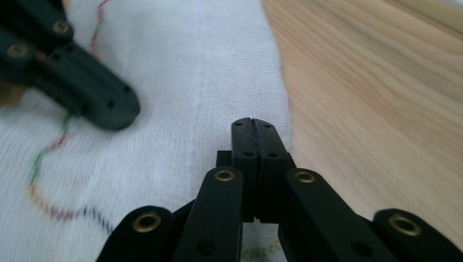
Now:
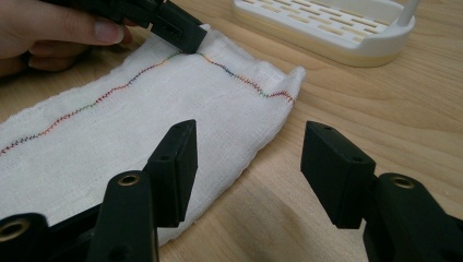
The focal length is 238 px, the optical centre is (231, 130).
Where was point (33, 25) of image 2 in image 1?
out of view
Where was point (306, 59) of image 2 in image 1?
[444, 38]
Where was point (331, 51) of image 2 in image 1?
out of view
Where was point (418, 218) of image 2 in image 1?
on the gripper
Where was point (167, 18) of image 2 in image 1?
moved
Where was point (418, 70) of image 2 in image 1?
out of view
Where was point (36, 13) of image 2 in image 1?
out of view
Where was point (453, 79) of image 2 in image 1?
out of view
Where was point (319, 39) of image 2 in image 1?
out of view
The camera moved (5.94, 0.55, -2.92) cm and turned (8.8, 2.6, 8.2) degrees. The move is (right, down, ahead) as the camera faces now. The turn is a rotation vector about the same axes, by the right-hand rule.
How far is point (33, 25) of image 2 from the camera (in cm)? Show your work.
Same point in image 1: out of view, so can't triangulate
Depth ≈ 16.0 cm
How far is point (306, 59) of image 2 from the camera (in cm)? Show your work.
Same point in image 1: (444, 38)
Lens distortion: small
Corrected for the turn = (444, 38) rotated by (-8.8, -2.6, -8.2) degrees = (404, 55)
Shift in x = 404 - 306 = 98 px
Pixels from centre = 404 - 231 = 173 px
Depth = (focal length · move right - pixels from centre · move ahead) / shift = (238 · 5.94 - 173 · (-2.92)) / 98 = (1413.72 - (-505.16)) / 98 = 1918.88 / 98 = 19.6 cm
